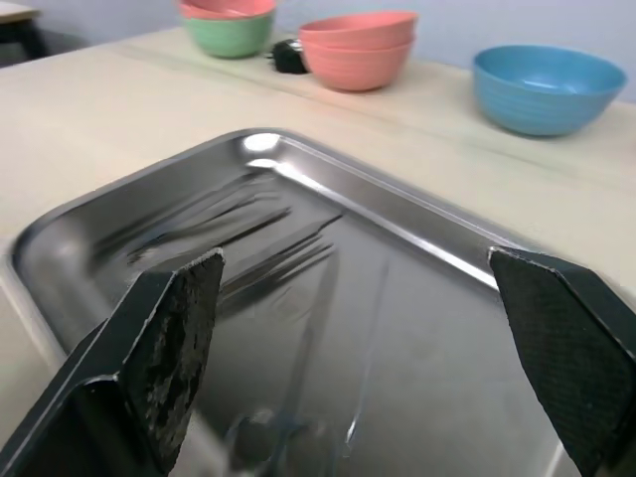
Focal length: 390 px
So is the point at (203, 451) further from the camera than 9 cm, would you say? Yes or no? Yes.
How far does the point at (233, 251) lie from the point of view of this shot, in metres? 0.23 m.
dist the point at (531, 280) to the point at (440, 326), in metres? 0.12 m.
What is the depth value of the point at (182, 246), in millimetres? 234 mm.
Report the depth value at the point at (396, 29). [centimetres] 36 cm.
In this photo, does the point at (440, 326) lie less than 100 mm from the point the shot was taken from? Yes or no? No.
